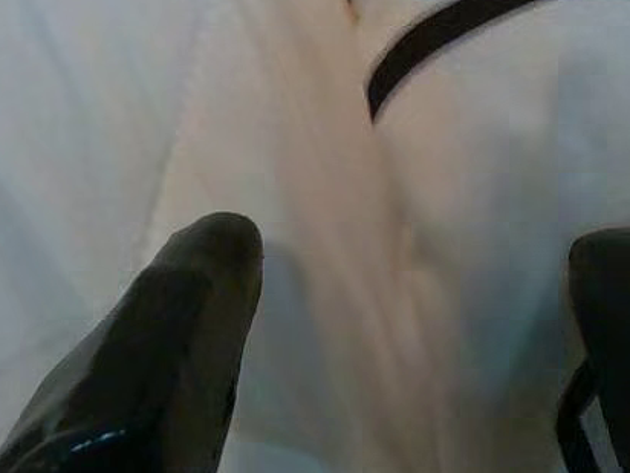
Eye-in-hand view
In camera coordinates, the spot at <387, 273> has a depth of 4.7 inches.
From the spot at <352, 464> to the spot at <297, 429> it is 0.5 inches.
The spot at <52, 132> sits 4.8 inches from the camera.
The spot at <352, 464> lies at roughly 4.9 inches from the camera.
Between the spot at <168, 110> and the spot at <604, 2>, the object deeper in the scene is the spot at <168, 110>.
The spot at <173, 117> has a depth from the camera of 4.8 inches.
